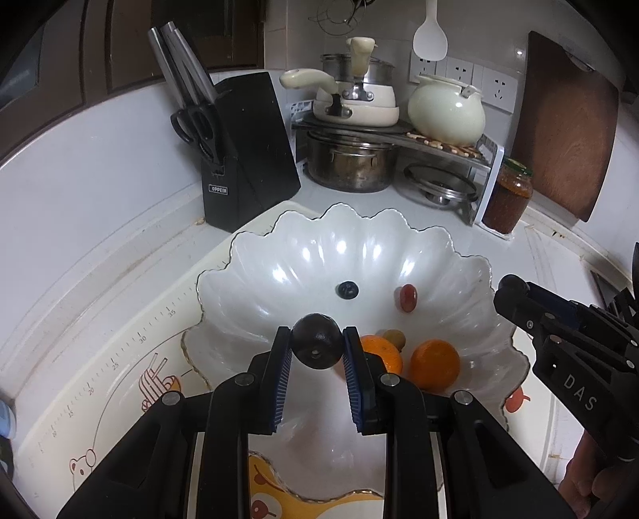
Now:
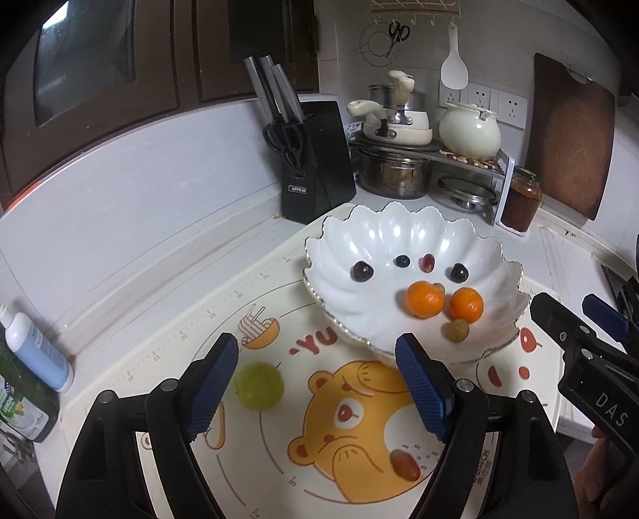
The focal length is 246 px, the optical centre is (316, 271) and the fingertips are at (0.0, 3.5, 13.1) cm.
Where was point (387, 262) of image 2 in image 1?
[328, 292]
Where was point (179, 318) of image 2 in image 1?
[87, 365]
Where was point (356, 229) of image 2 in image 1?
[281, 248]
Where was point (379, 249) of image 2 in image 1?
[318, 273]
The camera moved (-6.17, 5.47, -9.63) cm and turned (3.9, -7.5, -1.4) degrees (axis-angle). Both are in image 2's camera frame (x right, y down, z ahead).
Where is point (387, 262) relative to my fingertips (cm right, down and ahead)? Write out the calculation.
Same point in image 1: (328, 292)
Lens distortion: small
Corrected for the turn = (328, 292) rotated by (-3.9, 7.5, 1.4) degrees = (360, 310)
Parallax in y = 310 - 262 = 48 px
Pixels from centre = 310 - 271 = 39 px
Depth = (focal length · move down - pixels from centre · move ahead) / parallax = (246 · 5.47 - 39 · (-9.63)) / 48 = (1345.62 - (-375.57)) / 48 = 1721.19 / 48 = 35.9 cm
Right of the camera ≈ 10.8 cm
Down from the camera ≈ -1.3 cm
Offset = (right, down, depth) - fingertips = (10.8, -1.3, 35.9) - (0.0, 3.5, 13.1) = (10.8, -4.8, 22.8) cm
Between the fingers? no
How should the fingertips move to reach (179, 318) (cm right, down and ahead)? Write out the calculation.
Same point in image 1: (87, 365)
Lens distortion: too large to triangulate
Depth by eye ≈ 30.4 cm
Right of the camera ≈ -19.4 cm
Down from the camera ≈ 6.6 cm
Offset = (right, down, depth) - fingertips = (-19.4, 6.6, 30.4) - (0.0, 3.5, 13.1) = (-19.4, 3.1, 17.3) cm
Between the fingers? no
